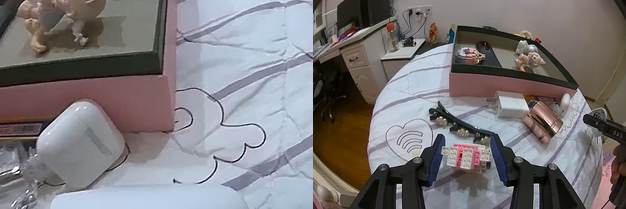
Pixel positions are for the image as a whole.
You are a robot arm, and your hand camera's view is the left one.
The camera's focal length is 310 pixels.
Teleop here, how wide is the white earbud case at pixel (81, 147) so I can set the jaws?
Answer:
Somewhere near 4.2cm.
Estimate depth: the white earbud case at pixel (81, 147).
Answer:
Approximately 15.6cm.
